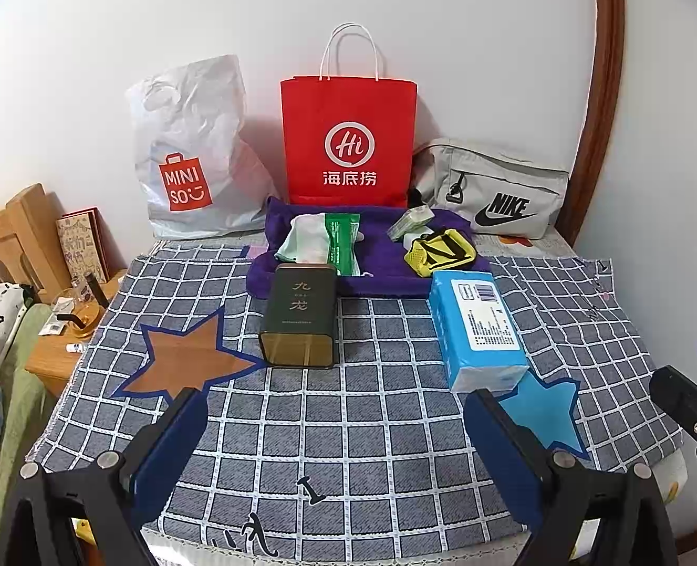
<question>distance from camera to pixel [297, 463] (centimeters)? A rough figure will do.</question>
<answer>27 centimeters.</answer>
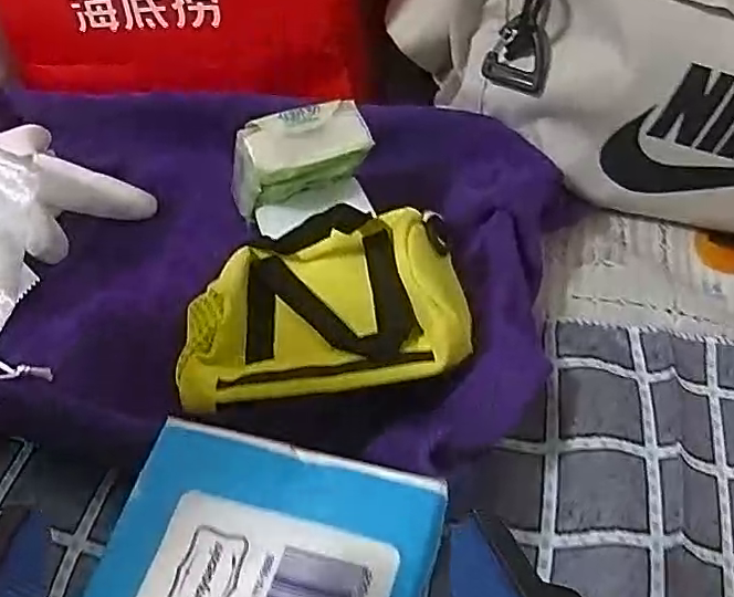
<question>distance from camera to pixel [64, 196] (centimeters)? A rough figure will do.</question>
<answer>31 centimeters.</answer>
